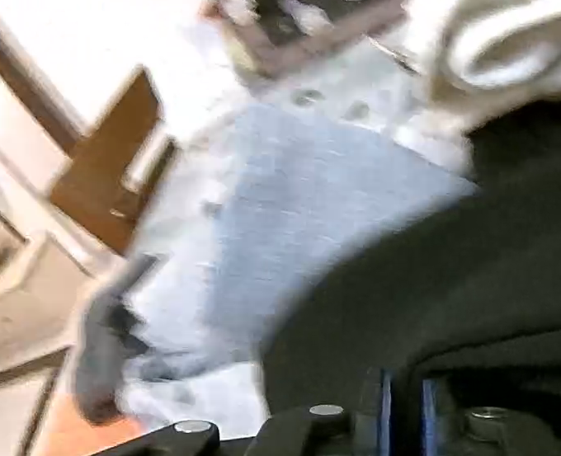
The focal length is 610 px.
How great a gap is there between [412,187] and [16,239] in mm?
2965

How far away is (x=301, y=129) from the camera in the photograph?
325mm

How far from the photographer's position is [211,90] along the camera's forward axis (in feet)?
2.909

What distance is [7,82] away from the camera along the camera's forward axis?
2.826 metres

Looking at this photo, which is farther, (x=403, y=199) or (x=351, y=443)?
(x=403, y=199)

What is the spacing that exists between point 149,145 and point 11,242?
90.45 inches

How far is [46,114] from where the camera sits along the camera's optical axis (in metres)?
3.121

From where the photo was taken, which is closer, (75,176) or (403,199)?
(403,199)

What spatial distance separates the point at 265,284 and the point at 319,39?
61.7cm

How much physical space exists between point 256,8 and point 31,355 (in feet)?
7.705

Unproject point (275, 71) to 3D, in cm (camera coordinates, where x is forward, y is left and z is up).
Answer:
(87.3, 1.1, 22.5)

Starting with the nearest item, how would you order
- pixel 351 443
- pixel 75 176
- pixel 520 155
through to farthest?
1. pixel 351 443
2. pixel 520 155
3. pixel 75 176

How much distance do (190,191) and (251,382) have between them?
1.415 feet

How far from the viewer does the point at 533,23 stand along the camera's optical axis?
0.806ft

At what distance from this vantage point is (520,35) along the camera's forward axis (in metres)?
0.264

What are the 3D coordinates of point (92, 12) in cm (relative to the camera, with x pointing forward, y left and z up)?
(116.4, 39.5, 42.9)

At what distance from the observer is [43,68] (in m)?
1.287

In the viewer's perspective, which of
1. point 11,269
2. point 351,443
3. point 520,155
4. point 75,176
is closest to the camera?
point 351,443

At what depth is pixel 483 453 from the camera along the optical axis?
86 millimetres

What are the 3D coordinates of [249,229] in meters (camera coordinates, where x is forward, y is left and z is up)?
(0.313, 0.016, -0.001)

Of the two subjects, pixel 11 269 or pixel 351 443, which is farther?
pixel 11 269

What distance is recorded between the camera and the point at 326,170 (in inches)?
12.63

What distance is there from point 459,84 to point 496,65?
22 mm
